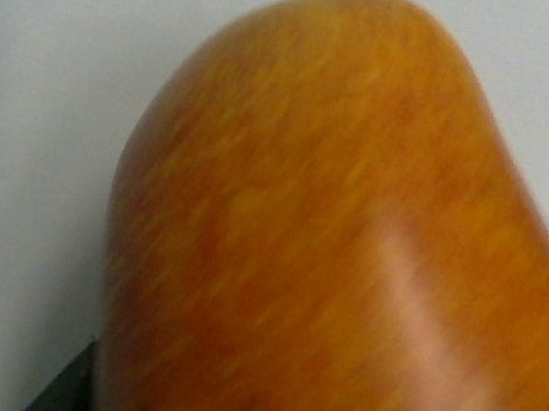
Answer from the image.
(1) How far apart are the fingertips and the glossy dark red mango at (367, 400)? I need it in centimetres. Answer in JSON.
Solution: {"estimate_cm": 4.3}
